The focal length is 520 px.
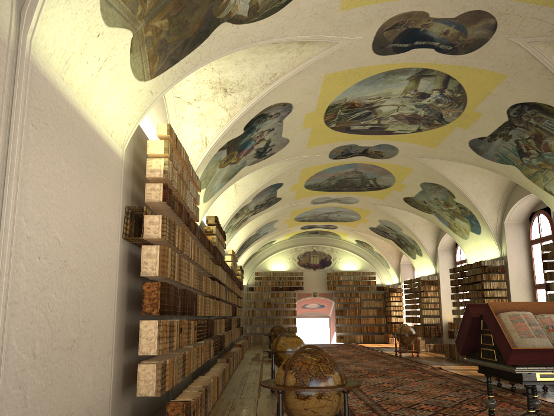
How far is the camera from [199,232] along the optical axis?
1187 centimetres

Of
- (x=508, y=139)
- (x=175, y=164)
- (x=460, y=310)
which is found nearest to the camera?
(x=175, y=164)

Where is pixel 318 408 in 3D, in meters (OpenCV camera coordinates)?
(0.49, 2.37, 6.20)

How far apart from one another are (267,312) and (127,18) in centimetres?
3120

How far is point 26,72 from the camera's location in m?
4.54

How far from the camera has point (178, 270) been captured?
897cm

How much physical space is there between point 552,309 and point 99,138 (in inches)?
239

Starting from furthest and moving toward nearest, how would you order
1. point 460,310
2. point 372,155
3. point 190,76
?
1. point 460,310
2. point 372,155
3. point 190,76

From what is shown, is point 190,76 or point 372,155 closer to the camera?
point 190,76

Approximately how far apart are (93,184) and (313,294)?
3170 cm

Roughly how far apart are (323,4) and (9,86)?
6.11 metres

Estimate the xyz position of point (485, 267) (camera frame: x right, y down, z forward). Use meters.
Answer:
(7.78, 2.23, 19.63)

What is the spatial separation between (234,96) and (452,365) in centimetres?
1361

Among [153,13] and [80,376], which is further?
[153,13]

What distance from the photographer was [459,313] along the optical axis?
2200 centimetres

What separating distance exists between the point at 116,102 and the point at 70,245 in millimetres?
2208

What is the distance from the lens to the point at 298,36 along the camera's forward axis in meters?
9.82

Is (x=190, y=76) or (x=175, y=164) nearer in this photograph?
(x=175, y=164)

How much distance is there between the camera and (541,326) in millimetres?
6347

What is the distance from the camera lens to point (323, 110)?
14.2 metres

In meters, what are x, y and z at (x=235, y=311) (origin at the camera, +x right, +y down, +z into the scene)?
(-2.02, 5.05, 25.54)

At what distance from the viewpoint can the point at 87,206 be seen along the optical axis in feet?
19.9

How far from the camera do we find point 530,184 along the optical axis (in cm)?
1608
